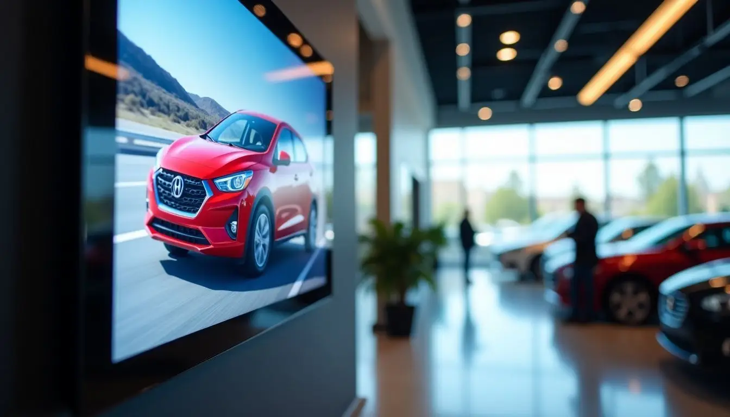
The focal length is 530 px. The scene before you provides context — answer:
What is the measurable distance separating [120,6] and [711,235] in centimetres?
731

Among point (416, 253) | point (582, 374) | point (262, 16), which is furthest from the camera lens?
point (416, 253)

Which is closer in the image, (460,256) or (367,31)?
(367,31)

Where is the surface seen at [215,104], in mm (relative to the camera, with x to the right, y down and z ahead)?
(-501, -348, 1758)

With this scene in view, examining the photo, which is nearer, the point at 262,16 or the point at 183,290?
the point at 183,290

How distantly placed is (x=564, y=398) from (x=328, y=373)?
6.47ft

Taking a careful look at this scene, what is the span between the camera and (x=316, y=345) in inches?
118

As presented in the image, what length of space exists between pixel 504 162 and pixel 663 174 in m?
4.16

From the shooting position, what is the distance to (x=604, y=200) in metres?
14.4

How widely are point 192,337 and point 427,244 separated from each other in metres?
4.83

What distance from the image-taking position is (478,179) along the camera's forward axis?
1530cm

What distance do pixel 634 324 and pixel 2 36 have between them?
23.3 feet

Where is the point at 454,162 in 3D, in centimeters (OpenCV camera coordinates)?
(263, -134, 1536)

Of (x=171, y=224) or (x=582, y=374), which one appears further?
(x=582, y=374)

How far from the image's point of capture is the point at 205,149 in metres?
1.68

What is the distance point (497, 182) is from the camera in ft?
49.7

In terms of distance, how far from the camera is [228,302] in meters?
1.83

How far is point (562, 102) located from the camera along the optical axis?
47.1ft

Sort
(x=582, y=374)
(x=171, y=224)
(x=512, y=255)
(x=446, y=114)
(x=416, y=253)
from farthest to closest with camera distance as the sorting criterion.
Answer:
(x=446, y=114) → (x=512, y=255) → (x=416, y=253) → (x=582, y=374) → (x=171, y=224)

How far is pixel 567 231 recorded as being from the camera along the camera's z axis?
426 inches

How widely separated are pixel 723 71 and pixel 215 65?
12593 millimetres

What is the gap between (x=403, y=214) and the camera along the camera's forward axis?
27.2 ft

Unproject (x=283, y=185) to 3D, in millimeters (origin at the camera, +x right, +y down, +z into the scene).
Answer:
(-356, -98, 2287)
